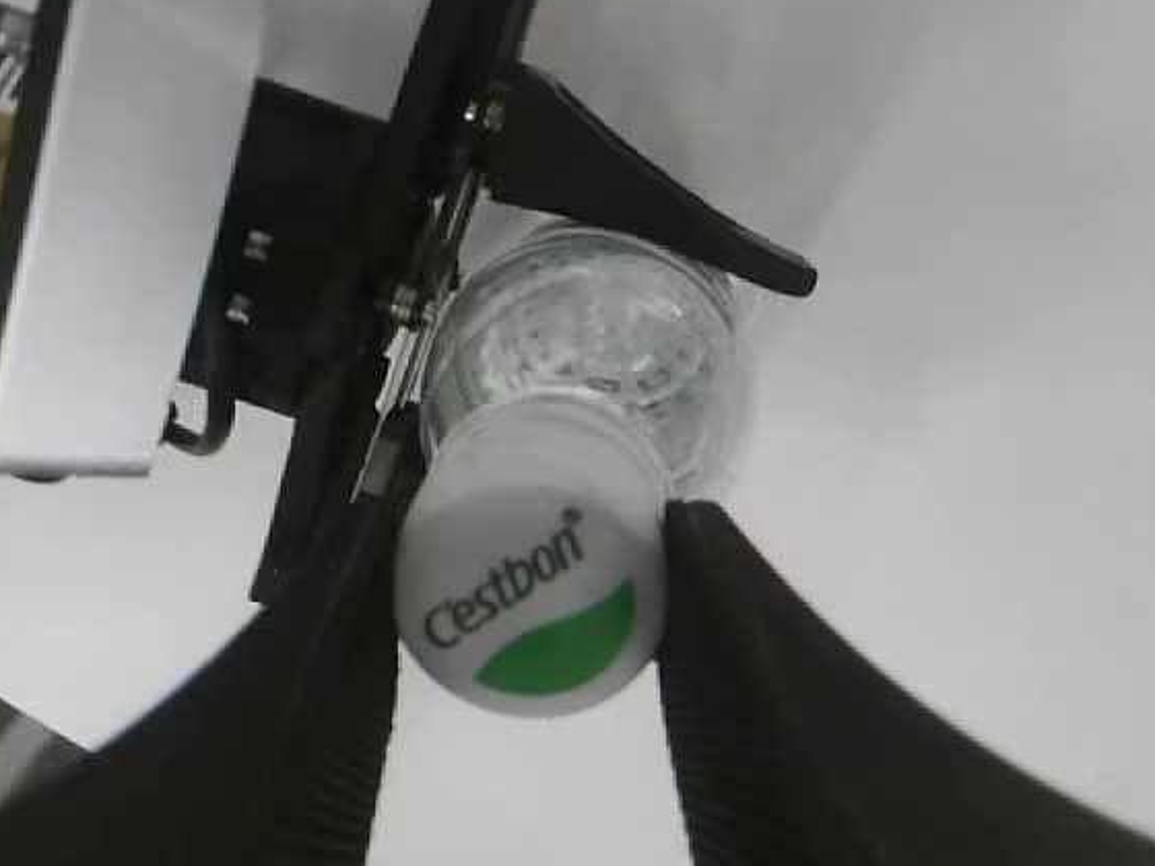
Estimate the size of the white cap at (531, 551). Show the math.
Real span ≈ 3.6 cm
Endpoints: (528, 714), (534, 401)
Span in the image = sqrt((534 - 528)^2 + (714 - 401)^2) = 313 px
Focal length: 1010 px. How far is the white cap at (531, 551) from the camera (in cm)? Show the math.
Depth = focal length * real span / span in the image = 1010 * 3.6 / 313 = 11.6 cm
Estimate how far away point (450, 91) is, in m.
0.193
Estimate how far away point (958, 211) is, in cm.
26.2
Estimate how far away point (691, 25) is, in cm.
26.5
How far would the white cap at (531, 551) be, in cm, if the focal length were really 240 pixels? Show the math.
Depth = focal length * real span / span in the image = 240 * 3.6 / 313 = 2.8 cm
